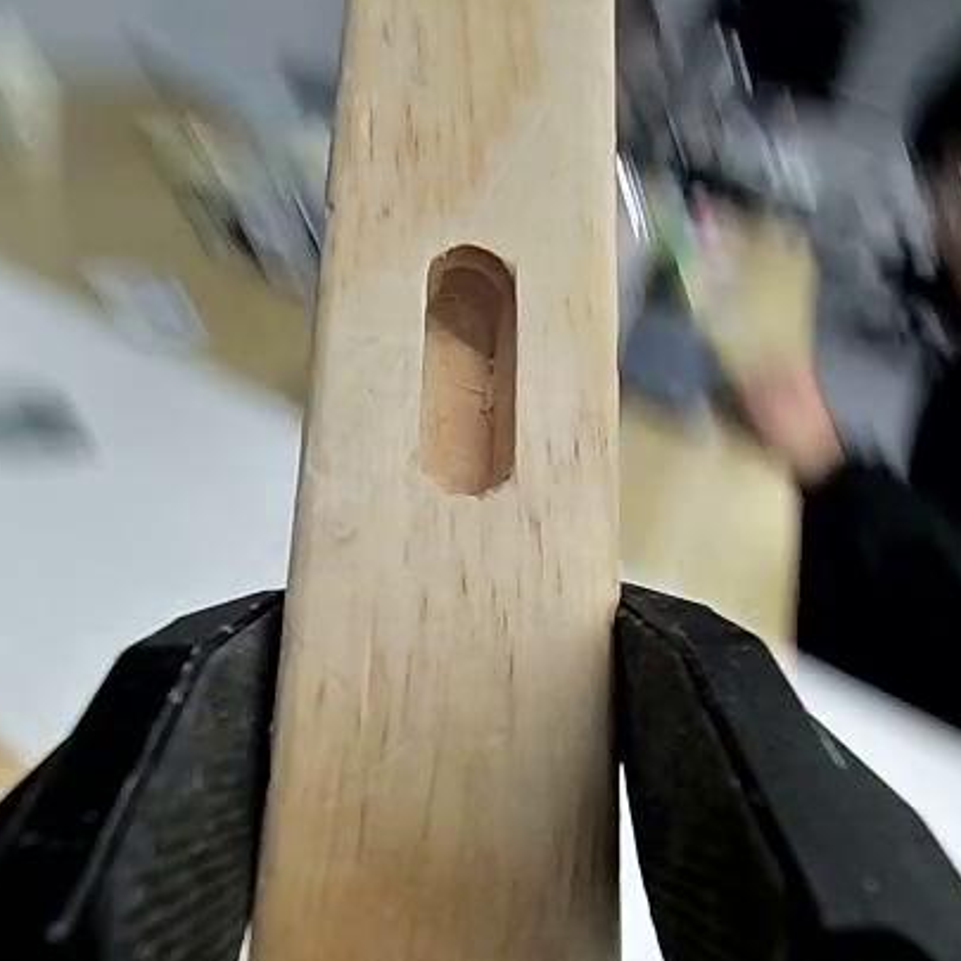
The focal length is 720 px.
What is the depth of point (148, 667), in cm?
6.8
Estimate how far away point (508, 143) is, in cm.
10.6
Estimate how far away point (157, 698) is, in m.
0.064
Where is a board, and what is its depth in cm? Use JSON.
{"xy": [435, 905], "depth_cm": 7.6}
